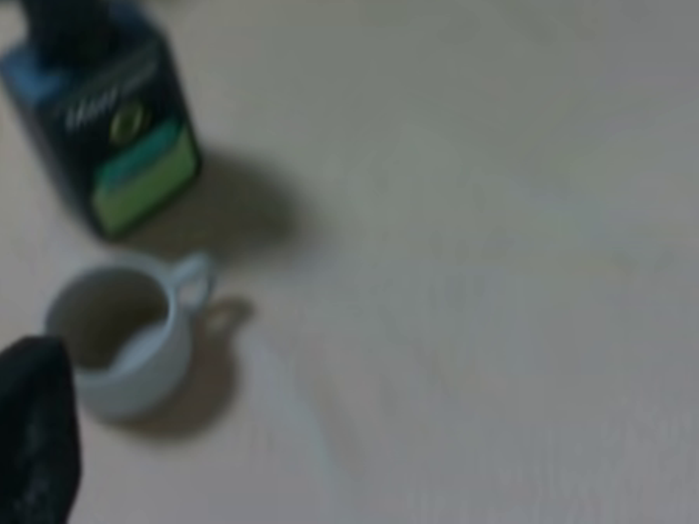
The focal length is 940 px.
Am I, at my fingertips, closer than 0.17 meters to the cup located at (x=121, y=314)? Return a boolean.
False
